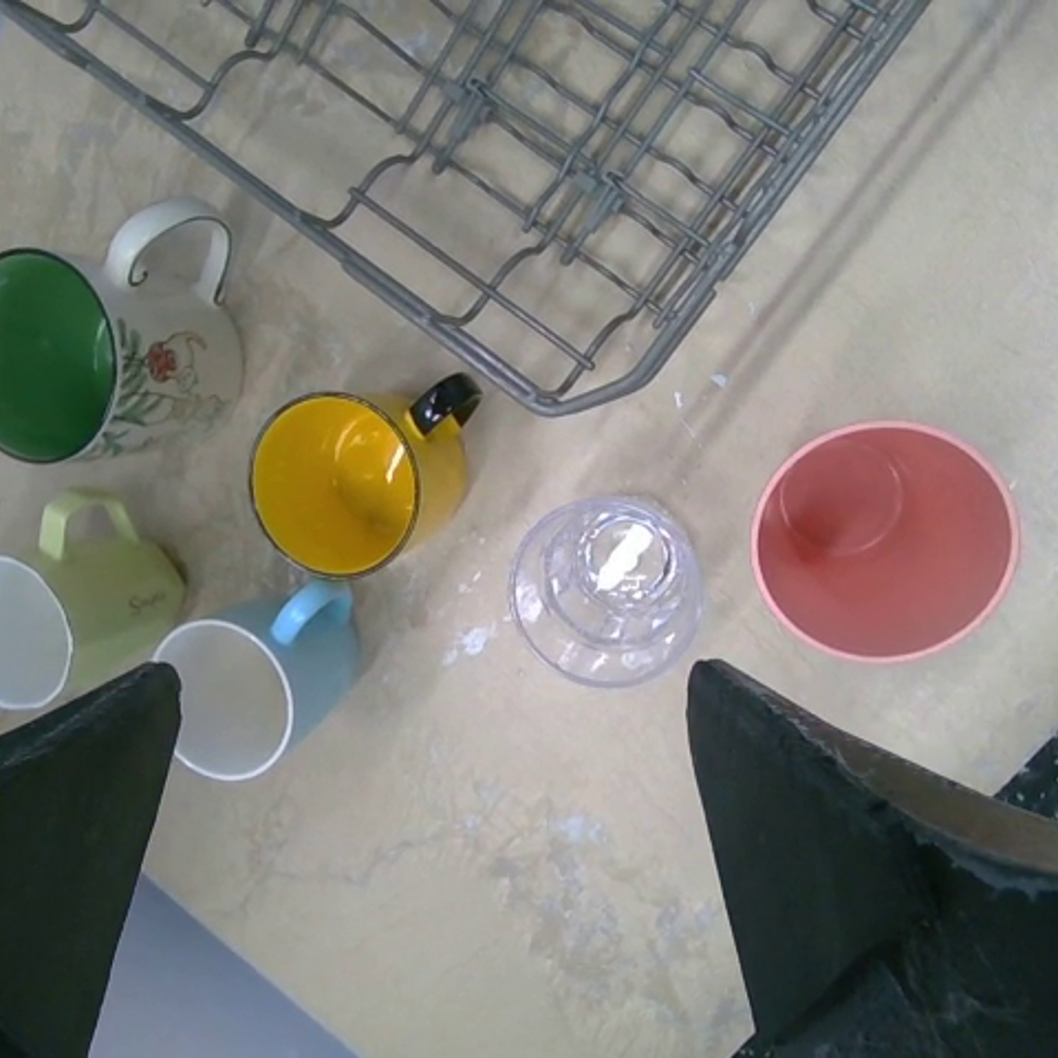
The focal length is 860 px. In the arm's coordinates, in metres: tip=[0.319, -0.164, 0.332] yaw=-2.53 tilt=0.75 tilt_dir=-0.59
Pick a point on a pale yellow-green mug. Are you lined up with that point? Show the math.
Pale yellow-green mug: pixel (73, 620)
Where the gripper would land if lowered vertically: (648, 506)
Offset right in the picture ~ -0.269 m
Offset up in the picture ~ -0.057 m
Picture right, in the arm's axes = (cos(yaw), sin(yaw)) = (cos(-2.53), sin(-2.53)) = (-0.819, -0.574)
Picture up, in the arm's axes = (-sin(yaw), cos(yaw)) = (0.574, -0.819)
Move = offset right * picture right + offset up * picture up = -0.269 * (-0.819, -0.574) + (-0.057) * (0.574, -0.819) = (0.188, 0.201) m
Goal = tip + move = (0.319, -0.164) + (0.188, 0.201) = (0.507, 0.037) m
Length of the move = sqrt(0.188**2 + 0.201**2) = 0.275 m
Lined up (within 0.02 m)? 0.275 >= 0.02, so no
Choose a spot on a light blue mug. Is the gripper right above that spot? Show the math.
Light blue mug: pixel (252, 691)
Where the gripper would land if lowered vertically: (648, 506)
Offset right in the picture ~ -0.197 m
Offset up in the picture ~ -0.099 m
Picture right, in the arm's axes = (cos(yaw), sin(yaw)) = (cos(-2.53), sin(-2.53)) = (-0.819, -0.574)
Picture up, in the arm's axes = (-sin(yaw), cos(yaw)) = (0.574, -0.819)
Move = offset right * picture right + offset up * picture up = -0.197 * (-0.819, -0.574) + (-0.099) * (0.574, -0.819) = (0.105, 0.194) m
Goal = tip + move = (0.319, -0.164) + (0.105, 0.194) = (0.424, 0.030) m
Length of the move = sqrt(0.105**2 + 0.194**2) = 0.221 m
Lined up (within 0.02 m)? 0.221 >= 0.02, so no
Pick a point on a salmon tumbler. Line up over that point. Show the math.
Salmon tumbler: pixel (887, 541)
Where the gripper would land if lowered vertically: (648, 506)
Offset right in the picture ~ 0.114 m
Offset up in the picture ~ -0.010 m
Picture right, in the arm's axes = (cos(yaw), sin(yaw)) = (cos(-2.53), sin(-2.53)) = (-0.819, -0.574)
Picture up, in the arm's axes = (-sin(yaw), cos(yaw)) = (0.574, -0.819)
Move = offset right * picture right + offset up * picture up = 0.114 * (-0.819, -0.574) + (-0.010) * (0.574, -0.819) = (-0.099, -0.057) m
Goal = tip + move = (0.319, -0.164) + (-0.099, -0.057) = (0.220, -0.221) m
Length of the move = sqrt((-0.099)**2 + (-0.057)**2) = 0.114 m
Lined up before the move (within 0.02 m)? 0.114 >= 0.02, so no
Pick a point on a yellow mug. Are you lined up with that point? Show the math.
Yellow mug: pixel (353, 472)
Where the gripper would land if lowered vertically: (648, 506)
Offset right in the picture ~ -0.163 m
Offset up in the picture ~ 0.014 m
Picture right, in the arm's axes = (cos(yaw), sin(yaw)) = (cos(-2.53), sin(-2.53)) = (-0.819, -0.574)
Picture up, in the arm's axes = (-sin(yaw), cos(yaw)) = (0.574, -0.819)
Move = offset right * picture right + offset up * picture up = -0.163 * (-0.819, -0.574) + 0.014 * (0.574, -0.819) = (0.142, 0.082) m
Goal = tip + move = (0.319, -0.164) + (0.142, 0.082) = (0.461, -0.082) m
Length of the move = sqrt(0.142**2 + 0.082**2) = 0.164 m
Lined up (within 0.02 m)? 0.164 >= 0.02, so no
